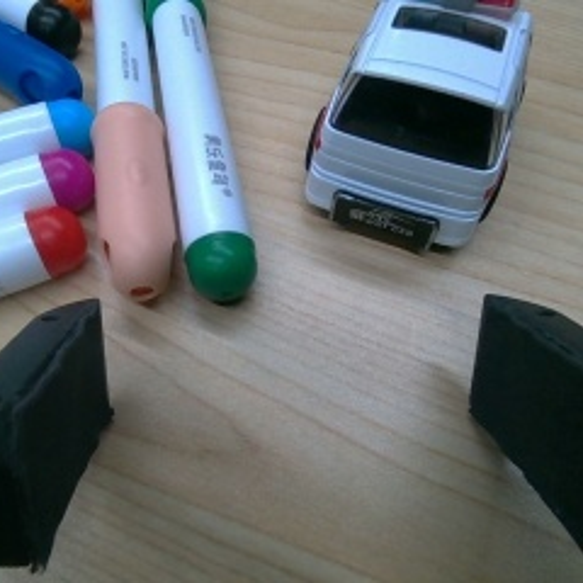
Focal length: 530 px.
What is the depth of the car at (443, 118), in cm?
10.6
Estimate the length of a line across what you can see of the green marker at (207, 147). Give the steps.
Real size ≈ 1.3 cm
Edges: (171, 155), (228, 144)
Apparent size = √((228 - 171)² + (155 - 144)²) = 58 px
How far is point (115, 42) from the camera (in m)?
0.135
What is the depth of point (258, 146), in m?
0.141
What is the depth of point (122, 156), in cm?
11.5
